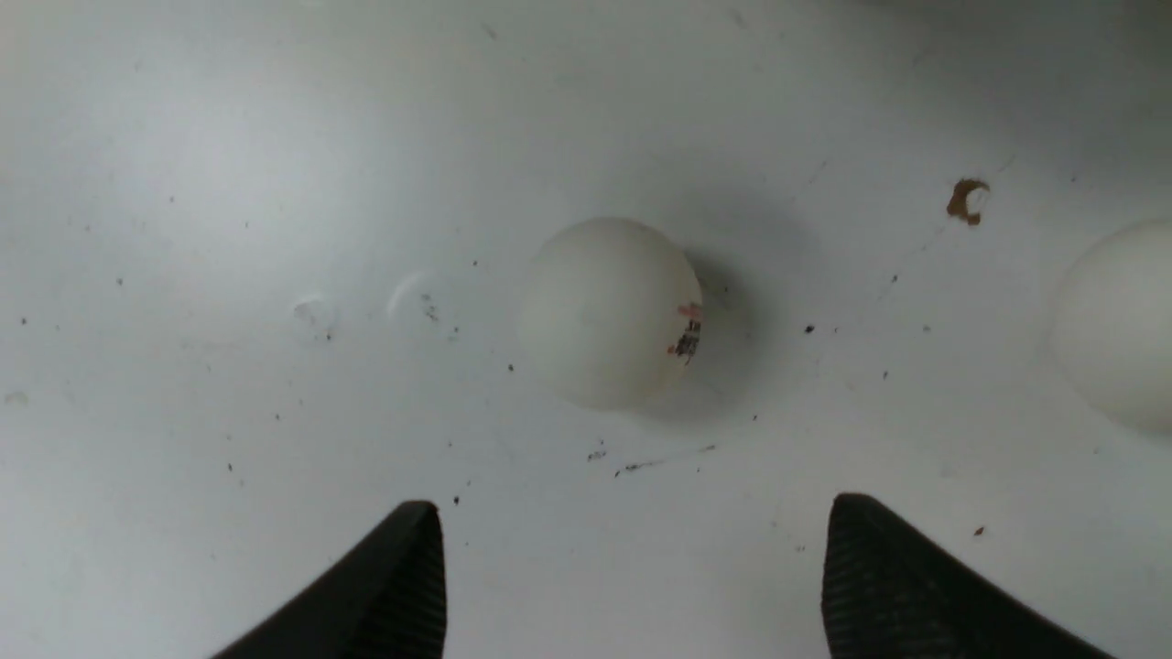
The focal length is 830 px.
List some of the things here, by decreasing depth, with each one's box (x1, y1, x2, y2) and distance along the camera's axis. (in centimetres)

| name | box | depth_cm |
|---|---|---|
| white ping pong ball | [518, 218, 702, 409] | 16.0 |
| white ping pong ball | [1051, 220, 1172, 433] | 15.8 |

